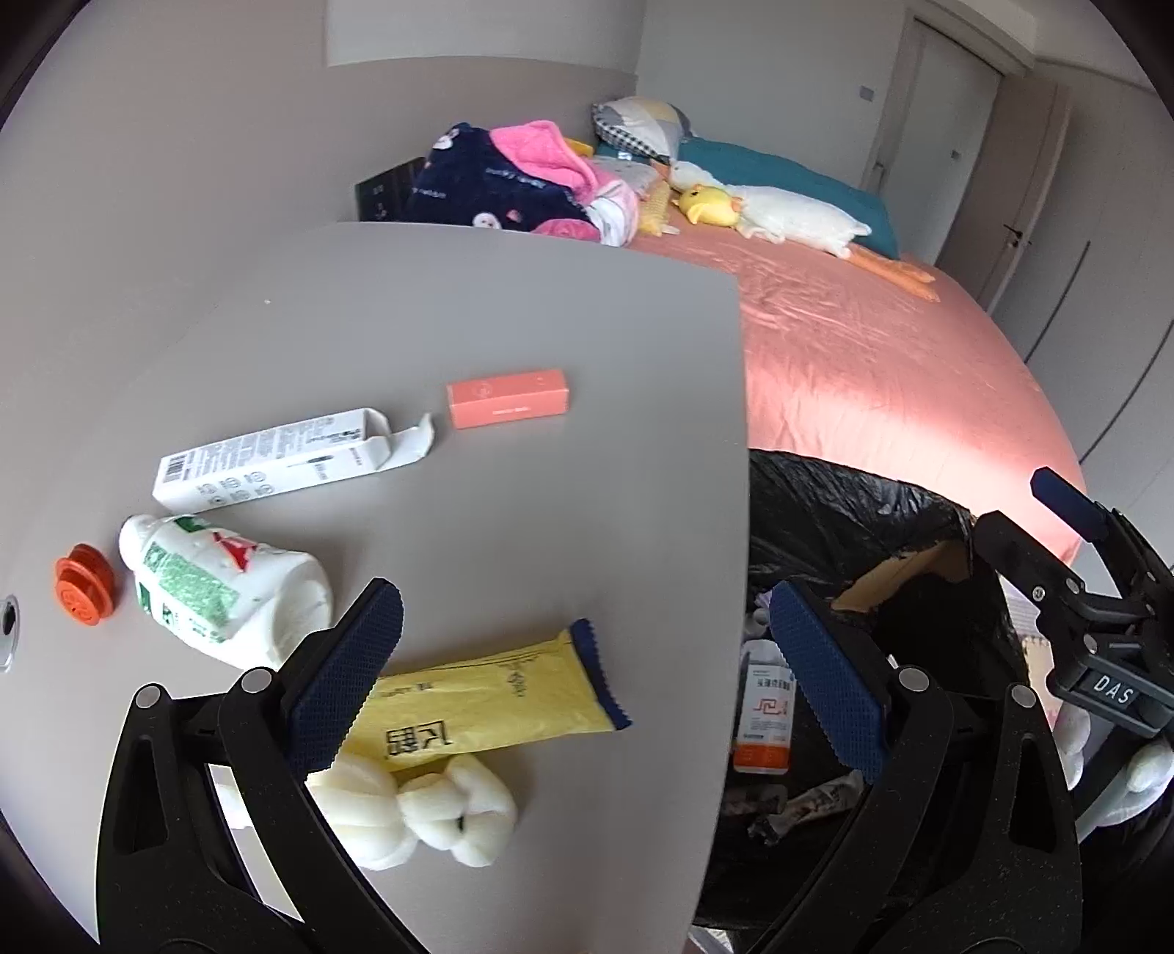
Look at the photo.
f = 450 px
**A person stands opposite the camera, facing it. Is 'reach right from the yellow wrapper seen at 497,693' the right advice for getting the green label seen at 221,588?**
yes

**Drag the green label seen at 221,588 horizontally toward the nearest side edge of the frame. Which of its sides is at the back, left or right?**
right

